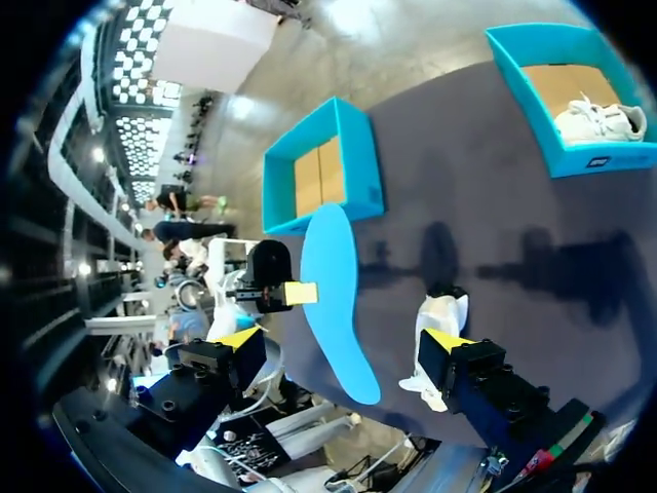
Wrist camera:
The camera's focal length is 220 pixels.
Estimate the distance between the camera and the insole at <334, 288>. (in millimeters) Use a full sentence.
The insole at <334, 288> lies at roughly 223 millimeters from the camera.
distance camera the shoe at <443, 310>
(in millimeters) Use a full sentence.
The distance from the camera to the shoe at <443, 310> is 333 millimeters.
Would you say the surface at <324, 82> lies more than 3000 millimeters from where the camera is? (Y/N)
N
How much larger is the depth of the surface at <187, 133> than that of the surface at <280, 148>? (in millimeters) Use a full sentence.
Measured from the camera, the surface at <187, 133> sits behind the surface at <280, 148> by 3976 millimeters.
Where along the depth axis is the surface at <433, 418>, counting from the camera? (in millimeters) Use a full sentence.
In camera coordinates, the surface at <433, 418> has a depth of 413 millimeters.
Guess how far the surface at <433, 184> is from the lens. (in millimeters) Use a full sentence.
By my estimate, the surface at <433, 184> is 435 millimeters from the camera.
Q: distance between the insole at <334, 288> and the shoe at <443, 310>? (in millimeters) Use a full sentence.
The distance separating the insole at <334, 288> and the shoe at <443, 310> is roughly 222 millimeters.
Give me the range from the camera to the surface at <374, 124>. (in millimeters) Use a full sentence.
The distance from the camera to the surface at <374, 124> comes out to 533 millimeters.
